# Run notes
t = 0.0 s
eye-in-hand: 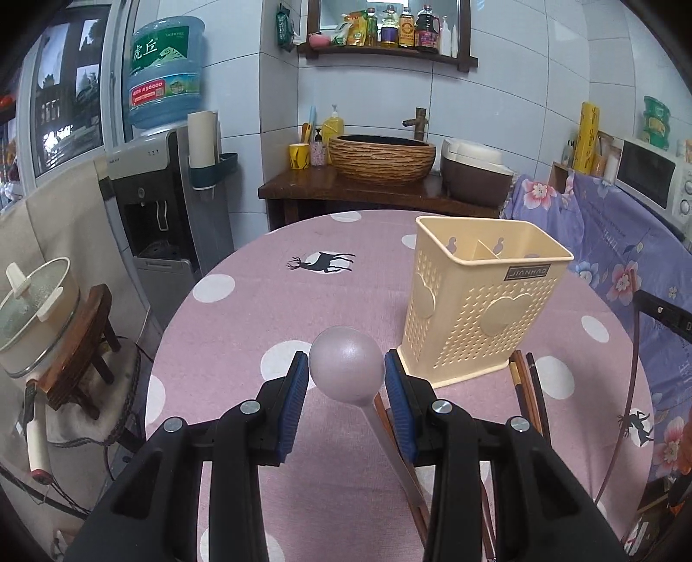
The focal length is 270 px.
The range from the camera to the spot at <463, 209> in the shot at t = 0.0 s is 29 inches.
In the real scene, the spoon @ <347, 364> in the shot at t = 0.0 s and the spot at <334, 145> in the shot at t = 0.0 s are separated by 33 inches, point to point.
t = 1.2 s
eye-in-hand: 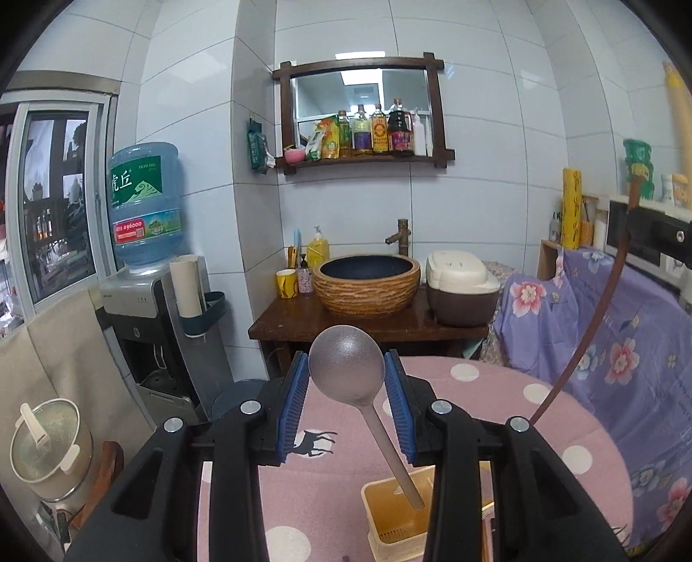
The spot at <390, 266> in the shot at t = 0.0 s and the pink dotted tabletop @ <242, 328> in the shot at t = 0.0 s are 10 inches apart.
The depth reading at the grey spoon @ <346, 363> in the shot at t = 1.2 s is 5 inches.
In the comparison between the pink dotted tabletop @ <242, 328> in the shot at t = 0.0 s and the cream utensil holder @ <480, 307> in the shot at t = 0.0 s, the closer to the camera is the cream utensil holder.
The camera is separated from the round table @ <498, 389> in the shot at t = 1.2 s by 19 inches.
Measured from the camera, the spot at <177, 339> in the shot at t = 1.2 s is 27 inches away.
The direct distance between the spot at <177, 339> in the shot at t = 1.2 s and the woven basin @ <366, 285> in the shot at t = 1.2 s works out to 24 inches.
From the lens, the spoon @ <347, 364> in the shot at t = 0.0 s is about 5 inches away.
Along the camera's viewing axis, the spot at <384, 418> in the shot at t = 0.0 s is 9 inches out.
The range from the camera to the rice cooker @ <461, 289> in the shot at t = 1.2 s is 28 inches.
